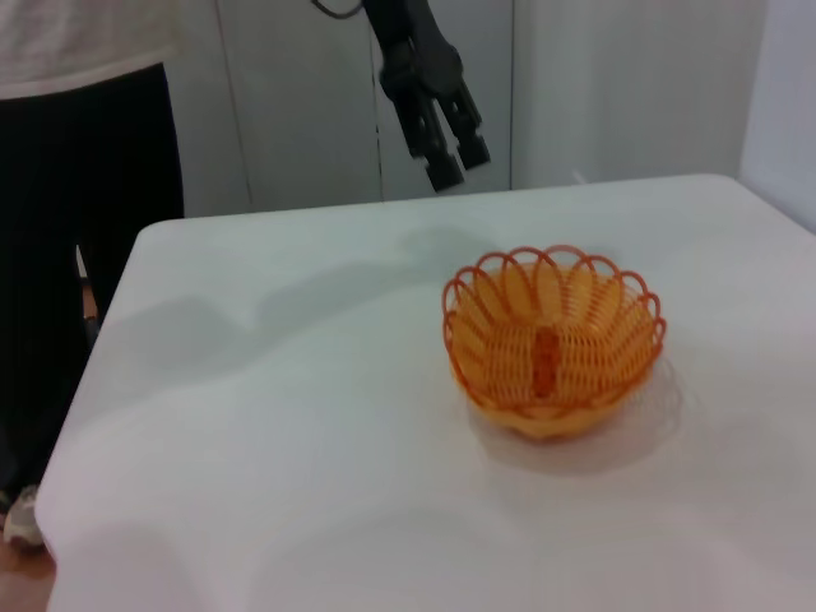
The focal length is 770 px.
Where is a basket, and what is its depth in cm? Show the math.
Position in the image: (553, 341)
Endpoints: (447, 346), (662, 338)
Size in the image = sqrt((662 - 447)^2 + (346 - 338)^2) = 215 px
True size ≈ 13.9 cm
Depth = focal length * true size / size in the image = 770 * 13.9 / 215 = 49.8 cm
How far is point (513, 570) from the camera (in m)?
0.382
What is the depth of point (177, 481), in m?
0.438
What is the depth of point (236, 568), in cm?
38.4
